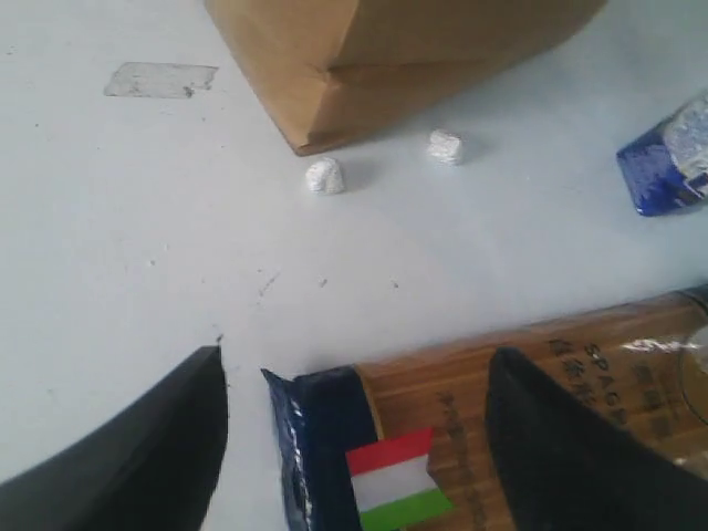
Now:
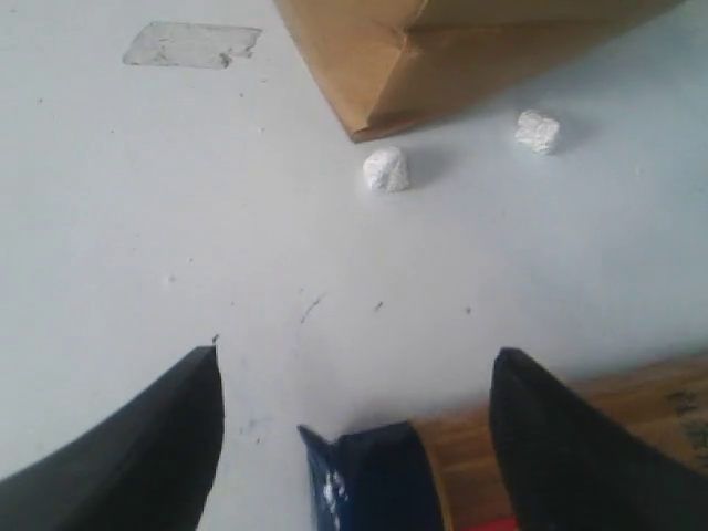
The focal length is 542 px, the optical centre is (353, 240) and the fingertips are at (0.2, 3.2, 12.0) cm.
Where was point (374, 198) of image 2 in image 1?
[316, 199]
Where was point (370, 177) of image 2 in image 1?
[311, 182]
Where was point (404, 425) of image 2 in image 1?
[346, 367]
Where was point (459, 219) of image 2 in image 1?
[385, 215]
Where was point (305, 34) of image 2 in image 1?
[254, 71]
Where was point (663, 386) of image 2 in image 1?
[547, 336]
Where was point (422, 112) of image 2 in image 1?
[350, 131]
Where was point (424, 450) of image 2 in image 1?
[361, 383]
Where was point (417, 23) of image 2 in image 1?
[336, 64]
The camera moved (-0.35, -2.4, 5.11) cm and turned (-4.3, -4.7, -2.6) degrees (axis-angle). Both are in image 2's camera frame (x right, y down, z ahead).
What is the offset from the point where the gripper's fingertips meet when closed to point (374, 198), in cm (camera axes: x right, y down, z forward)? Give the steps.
Match in image 1: (316, 199)
Lens distortion: small
Without the rotation = (316, 199) rotated by (4.3, 4.7, 2.6) degrees = (363, 157)
Parallax in y = 157 - 198 = -41 px
Pixels from centre = 157 - 240 = -83 px
Depth = (focal length * move down - pixels from centre * move ahead) / parallax = (542 * (-2.4) - (-83) * 5.11) / (-41) = (-1300.8 - (-424.13)) / (-41) = -876.67 / (-41) = 21.4 cm
Right of the camera = (x - centre x) * depth / focal length = (374 - 353) * 21.4 / 542 = 0.8 cm
Down from the camera = (y - centre y) * depth / focal length = (198 - 240) * 21.4 / 542 = -1.7 cm
Offset = (right, down, depth) - fingertips = (0.8, -1.7, 21.4) - (0.2, 3.2, 12.0) = (0.6, -4.9, 9.4) cm
Between the fingers? no
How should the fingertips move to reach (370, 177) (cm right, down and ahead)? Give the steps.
Match in image 1: (311, 182)
Lens distortion: small
Without the rotation = (311, 182) rotated by (4.3, 4.7, 2.6) degrees = (359, 140)
Parallax in y = 140 - 177 = -37 px
Pixels from centre = 140 - 240 = -100 px
Depth = (focal length * move down - pixels from centre * move ahead) / parallax = (542 * (-2.4) - (-100) * 5.11) / (-37) = (-1300.8 - (-511)) / (-37) = -789.8 / (-37) = 21.3 cm
Right of the camera = (x - centre x) * depth / focal length = (370 - 353) * 21.3 / 542 = 0.7 cm
Down from the camera = (y - centre y) * depth / focal length = (177 - 240) * 21.3 / 542 = -2.5 cm
Offset = (right, down, depth) - fingertips = (0.7, -2.5, 21.3) - (0.2, 3.2, 12.0) = (0.5, -5.7, 9.3) cm
Between the fingers? no
